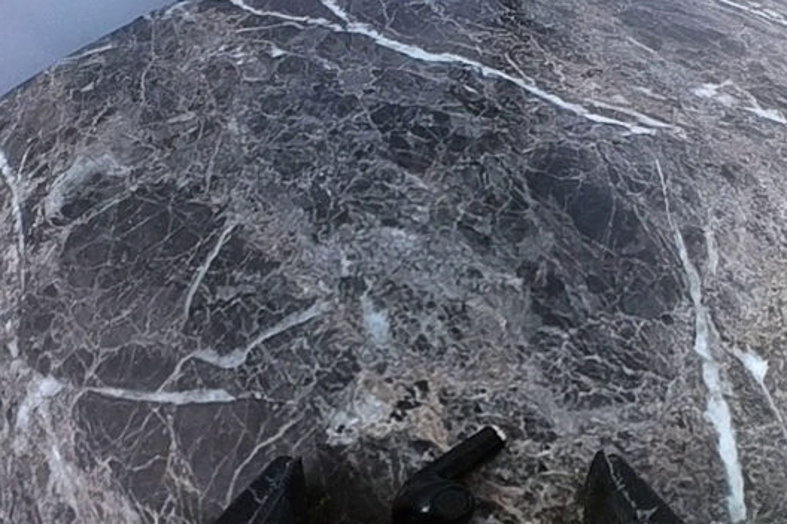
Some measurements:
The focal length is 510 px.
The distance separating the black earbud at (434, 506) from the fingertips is 0.8 cm.
